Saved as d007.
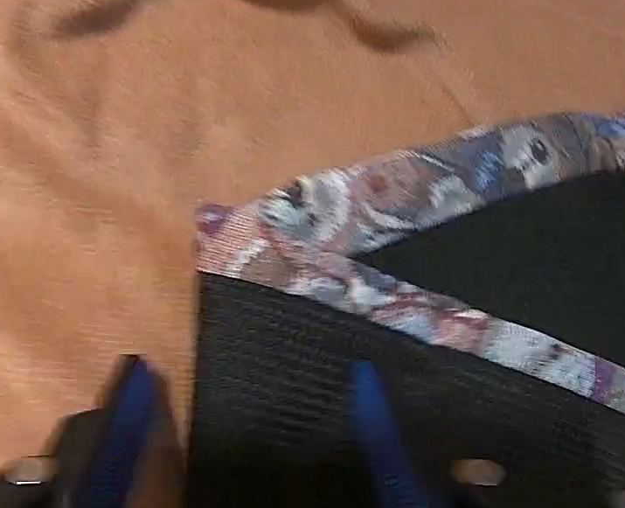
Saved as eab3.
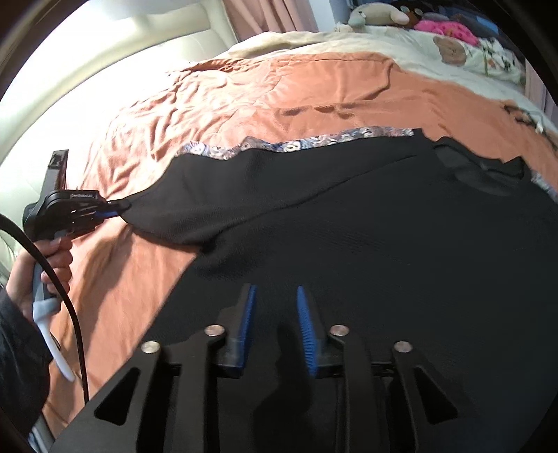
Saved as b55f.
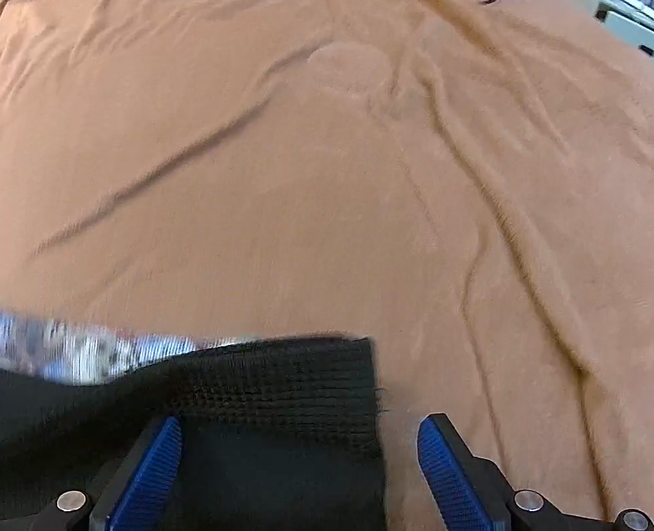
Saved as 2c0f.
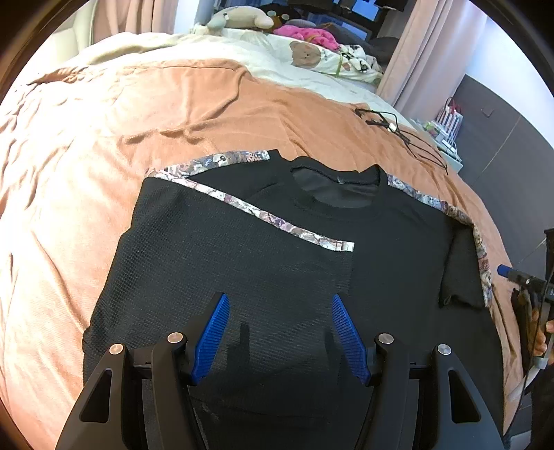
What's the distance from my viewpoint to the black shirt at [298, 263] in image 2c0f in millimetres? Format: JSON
{"value_mm": 196}

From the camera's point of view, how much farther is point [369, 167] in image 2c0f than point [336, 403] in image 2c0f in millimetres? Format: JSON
{"value_mm": 206}

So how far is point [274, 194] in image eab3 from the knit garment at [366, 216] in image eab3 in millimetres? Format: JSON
{"value_mm": 102}

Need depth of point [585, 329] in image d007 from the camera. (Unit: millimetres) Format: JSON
{"value_mm": 126}

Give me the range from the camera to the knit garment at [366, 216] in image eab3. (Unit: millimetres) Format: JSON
{"value_mm": 193}

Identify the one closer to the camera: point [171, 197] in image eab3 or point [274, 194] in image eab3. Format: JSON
{"value": "point [274, 194] in image eab3"}

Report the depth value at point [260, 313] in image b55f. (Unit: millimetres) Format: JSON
{"value_mm": 176}

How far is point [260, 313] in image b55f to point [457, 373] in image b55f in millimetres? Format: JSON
{"value_mm": 84}

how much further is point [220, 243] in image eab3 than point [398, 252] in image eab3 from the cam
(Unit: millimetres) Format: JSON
{"value_mm": 52}

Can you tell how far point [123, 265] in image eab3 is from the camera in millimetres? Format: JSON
{"value_mm": 256}

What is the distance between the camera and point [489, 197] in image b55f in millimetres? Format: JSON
{"value_mm": 214}

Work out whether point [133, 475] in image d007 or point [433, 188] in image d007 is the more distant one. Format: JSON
{"value": "point [433, 188] in image d007"}

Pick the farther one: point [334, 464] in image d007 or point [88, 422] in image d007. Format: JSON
{"value": "point [334, 464] in image d007"}

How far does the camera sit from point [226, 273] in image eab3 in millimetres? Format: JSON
{"value_mm": 190}

